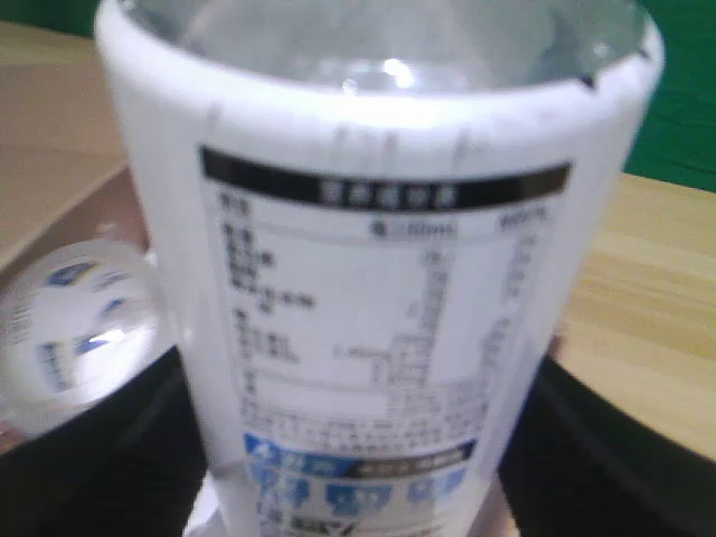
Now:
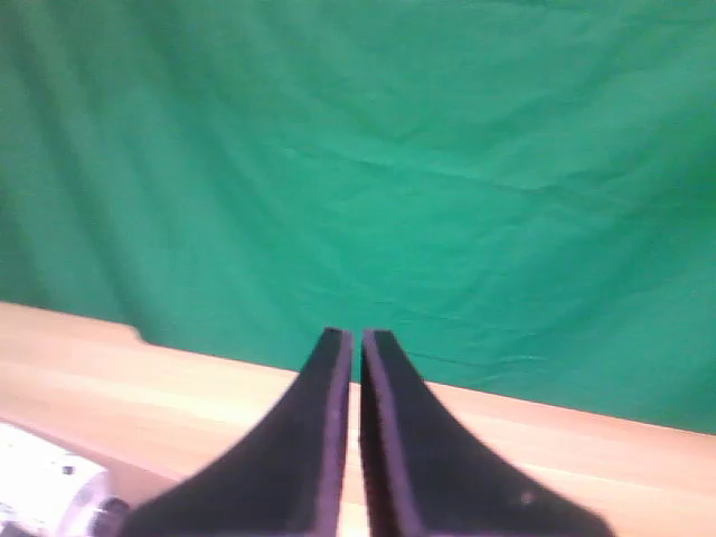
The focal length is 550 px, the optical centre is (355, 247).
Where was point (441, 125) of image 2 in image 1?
out of view
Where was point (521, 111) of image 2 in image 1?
out of view
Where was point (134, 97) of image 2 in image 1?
out of view
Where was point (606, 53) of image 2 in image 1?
out of view
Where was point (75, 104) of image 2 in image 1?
out of view
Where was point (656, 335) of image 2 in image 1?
out of view
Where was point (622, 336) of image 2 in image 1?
out of view
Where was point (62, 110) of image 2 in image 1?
out of view
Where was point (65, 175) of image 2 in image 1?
out of view
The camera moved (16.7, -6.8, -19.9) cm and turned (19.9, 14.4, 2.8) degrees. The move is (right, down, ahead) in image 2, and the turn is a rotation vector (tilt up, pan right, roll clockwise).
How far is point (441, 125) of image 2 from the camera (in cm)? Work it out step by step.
Match in image 1: out of view, so can't triangulate
Depth ≈ 84.3 cm
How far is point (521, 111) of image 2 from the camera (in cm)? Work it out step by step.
Match in image 1: out of view, so can't triangulate
Depth ≈ 80.8 cm
